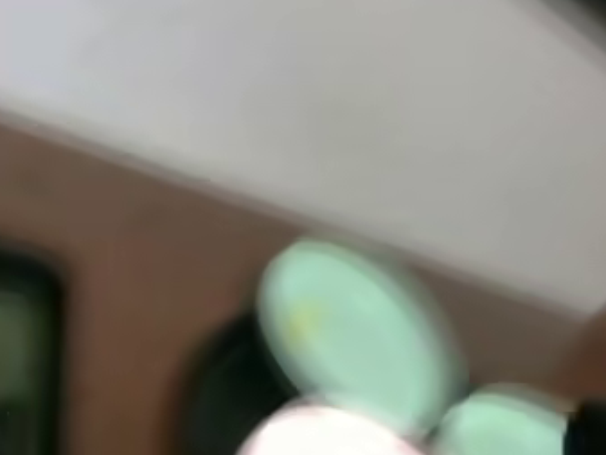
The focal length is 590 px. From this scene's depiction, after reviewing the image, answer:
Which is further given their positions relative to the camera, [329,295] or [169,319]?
[329,295]

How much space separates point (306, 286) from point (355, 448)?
0.149 m

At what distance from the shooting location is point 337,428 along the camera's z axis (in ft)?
1.291

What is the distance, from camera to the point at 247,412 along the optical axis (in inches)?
15.00

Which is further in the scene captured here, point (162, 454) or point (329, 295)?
point (329, 295)

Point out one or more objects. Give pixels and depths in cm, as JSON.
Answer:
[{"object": "plates", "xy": [340, 335], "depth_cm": 49.7}]

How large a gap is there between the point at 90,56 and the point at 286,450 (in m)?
0.386

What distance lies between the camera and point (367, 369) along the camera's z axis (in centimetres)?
48.5

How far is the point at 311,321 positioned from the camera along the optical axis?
1.577 ft

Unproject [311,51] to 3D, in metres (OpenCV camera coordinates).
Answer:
(0.009, -0.183, 0.603)

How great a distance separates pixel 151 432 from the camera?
33.4 centimetres

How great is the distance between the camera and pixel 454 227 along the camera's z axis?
83.6cm

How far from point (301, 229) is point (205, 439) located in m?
0.375

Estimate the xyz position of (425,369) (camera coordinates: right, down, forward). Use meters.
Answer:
(0.105, 0.122, 0.504)

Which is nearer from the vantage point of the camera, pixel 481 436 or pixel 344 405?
pixel 344 405

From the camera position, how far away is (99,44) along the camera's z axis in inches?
20.73

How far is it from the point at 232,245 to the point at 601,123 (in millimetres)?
563

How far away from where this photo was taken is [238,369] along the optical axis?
0.409 meters
